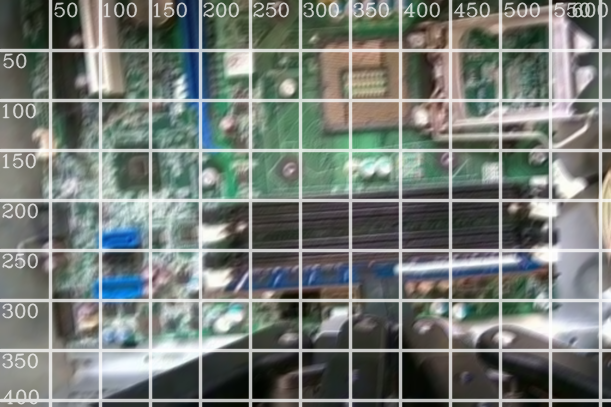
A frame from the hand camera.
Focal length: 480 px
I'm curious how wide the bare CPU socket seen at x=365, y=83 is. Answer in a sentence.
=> It measures about 3.9 cm.
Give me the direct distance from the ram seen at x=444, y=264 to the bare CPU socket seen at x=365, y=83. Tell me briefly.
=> approx 8.9 cm
